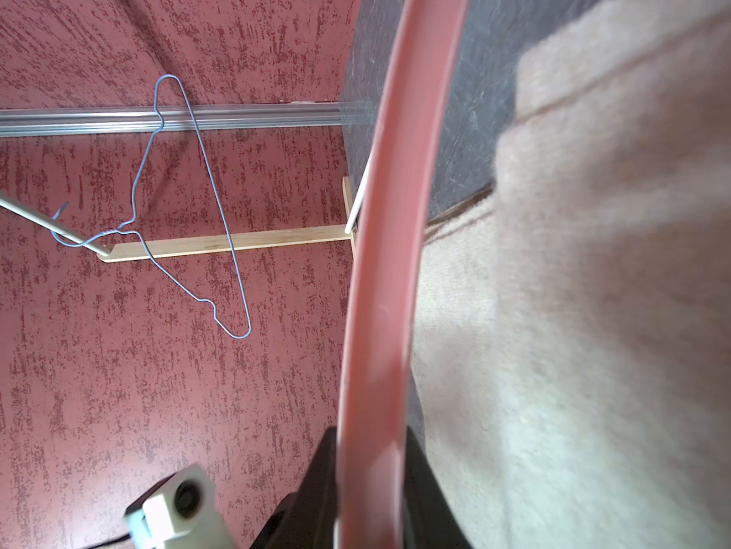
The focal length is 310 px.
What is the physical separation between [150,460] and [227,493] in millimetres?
157

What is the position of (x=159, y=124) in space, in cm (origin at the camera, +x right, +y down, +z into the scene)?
(-42.4, -28.8, 62.6)

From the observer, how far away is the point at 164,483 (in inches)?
8.38

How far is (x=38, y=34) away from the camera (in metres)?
0.433

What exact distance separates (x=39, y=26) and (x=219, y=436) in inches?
26.50

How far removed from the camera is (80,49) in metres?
0.466

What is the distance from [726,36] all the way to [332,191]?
0.656 meters

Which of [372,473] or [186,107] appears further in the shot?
[186,107]

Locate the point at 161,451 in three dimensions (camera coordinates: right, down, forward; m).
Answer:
(-0.392, 0.316, 0.593)

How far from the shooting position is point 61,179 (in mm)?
592

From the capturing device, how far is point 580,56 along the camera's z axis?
5.54 inches

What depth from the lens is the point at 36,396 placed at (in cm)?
55.7

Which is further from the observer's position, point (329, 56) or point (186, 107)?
point (186, 107)

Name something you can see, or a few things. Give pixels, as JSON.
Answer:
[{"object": "wooden rack", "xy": [225, 243]}, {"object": "pink hanger", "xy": [382, 266]}, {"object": "beige scarf", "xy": [620, 332]}, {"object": "blue wire hanger", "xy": [124, 232]}]

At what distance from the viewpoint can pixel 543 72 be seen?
16.2 cm

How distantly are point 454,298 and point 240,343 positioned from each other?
1.746 ft

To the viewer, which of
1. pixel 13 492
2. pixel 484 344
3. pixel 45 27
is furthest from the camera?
pixel 13 492

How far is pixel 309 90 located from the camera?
0.647 metres
